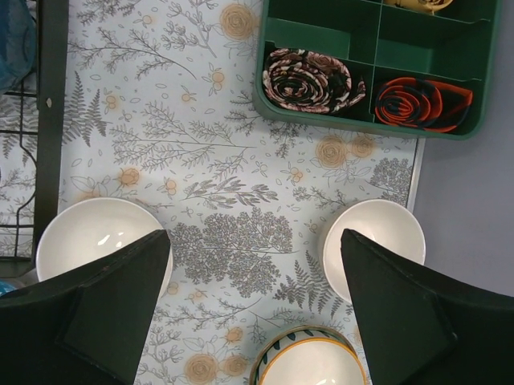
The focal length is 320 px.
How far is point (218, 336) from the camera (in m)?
0.374
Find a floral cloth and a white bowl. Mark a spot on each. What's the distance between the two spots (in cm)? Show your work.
Floral cloth: at (409, 102), depth ≈ 34.8 cm
White bowl: at (97, 226), depth ≈ 32.8 cm
Gap in the image plane ≈ 36.3 cm
Depth gap = 34.8 - 32.8 = 2.0 cm
Distance = √(gap in the image plane² + depth gap²) = √(36.3² + 2.0²) = 36.4 cm
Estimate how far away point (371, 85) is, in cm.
31.0
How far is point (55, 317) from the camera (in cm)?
6.7
